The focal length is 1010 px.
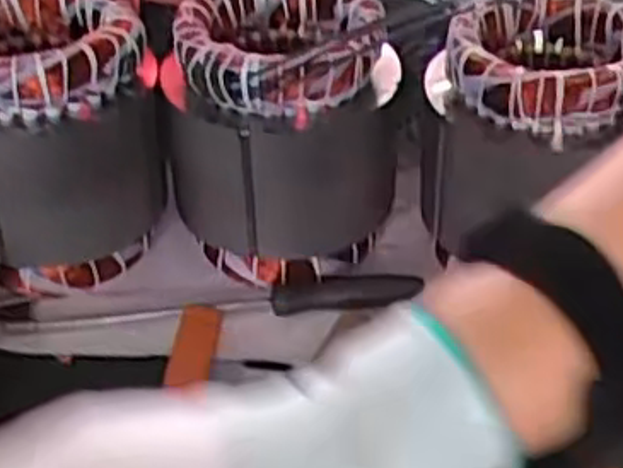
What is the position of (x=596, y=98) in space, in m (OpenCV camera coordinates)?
(0.172, -0.082, 0.609)

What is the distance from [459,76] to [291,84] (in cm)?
11.0

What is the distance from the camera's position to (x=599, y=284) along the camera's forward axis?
27.9 cm

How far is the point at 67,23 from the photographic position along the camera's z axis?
0.704m

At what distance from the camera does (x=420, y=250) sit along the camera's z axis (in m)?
0.757

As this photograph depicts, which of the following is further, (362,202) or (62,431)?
(362,202)

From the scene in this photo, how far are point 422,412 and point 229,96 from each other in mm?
397

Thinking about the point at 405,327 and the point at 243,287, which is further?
the point at 243,287

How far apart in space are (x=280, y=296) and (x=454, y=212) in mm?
131

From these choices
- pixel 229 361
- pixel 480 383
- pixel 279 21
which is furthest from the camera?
pixel 279 21

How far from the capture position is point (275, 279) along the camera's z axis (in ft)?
2.316

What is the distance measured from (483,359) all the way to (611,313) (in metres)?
0.041

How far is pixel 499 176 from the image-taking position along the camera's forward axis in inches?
25.21

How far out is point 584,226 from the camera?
0.943 ft

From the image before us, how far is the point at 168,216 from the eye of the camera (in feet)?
2.456

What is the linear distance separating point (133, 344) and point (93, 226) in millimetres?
88

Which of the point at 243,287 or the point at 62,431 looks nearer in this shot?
the point at 62,431

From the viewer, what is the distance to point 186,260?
2.472 ft

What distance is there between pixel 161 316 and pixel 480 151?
23.6cm

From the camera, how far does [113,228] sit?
0.709 m

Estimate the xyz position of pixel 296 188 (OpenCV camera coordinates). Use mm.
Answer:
(-10, -30, 662)

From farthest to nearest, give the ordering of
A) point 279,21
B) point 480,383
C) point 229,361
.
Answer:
point 279,21 → point 229,361 → point 480,383

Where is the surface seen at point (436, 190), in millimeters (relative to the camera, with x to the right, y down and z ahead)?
(84, -29, 680)
